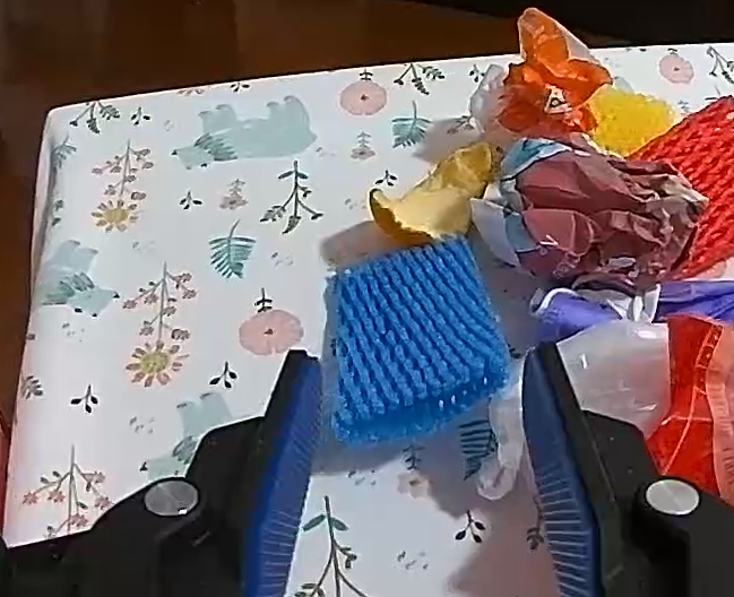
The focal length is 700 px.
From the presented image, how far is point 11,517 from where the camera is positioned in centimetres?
19.6

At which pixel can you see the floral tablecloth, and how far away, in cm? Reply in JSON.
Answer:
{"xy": [214, 233], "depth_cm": 28.8}

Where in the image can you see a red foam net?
(730,172)

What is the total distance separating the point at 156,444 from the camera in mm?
225

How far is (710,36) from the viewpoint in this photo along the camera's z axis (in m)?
1.21

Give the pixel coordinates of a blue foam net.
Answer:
[412, 340]

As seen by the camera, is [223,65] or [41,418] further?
[223,65]

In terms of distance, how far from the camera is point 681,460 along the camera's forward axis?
16.3 centimetres

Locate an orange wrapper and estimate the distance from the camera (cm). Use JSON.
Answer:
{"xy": [549, 87], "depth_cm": 27.3}

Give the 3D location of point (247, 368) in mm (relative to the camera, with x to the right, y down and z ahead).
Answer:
(-43, 25, 246)

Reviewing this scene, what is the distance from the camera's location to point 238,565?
7.7 cm

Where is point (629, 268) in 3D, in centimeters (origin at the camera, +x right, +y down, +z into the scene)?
(9.0, -0.9, 22.9)

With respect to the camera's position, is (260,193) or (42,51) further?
(42,51)

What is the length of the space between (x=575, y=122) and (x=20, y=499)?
0.852ft

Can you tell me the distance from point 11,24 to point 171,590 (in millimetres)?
1820

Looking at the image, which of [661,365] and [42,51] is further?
[42,51]

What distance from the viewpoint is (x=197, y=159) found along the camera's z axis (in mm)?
317

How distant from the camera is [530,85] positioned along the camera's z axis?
0.28m

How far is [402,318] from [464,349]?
34 mm

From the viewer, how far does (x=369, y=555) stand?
20.0 cm

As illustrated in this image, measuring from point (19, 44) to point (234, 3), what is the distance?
532 mm
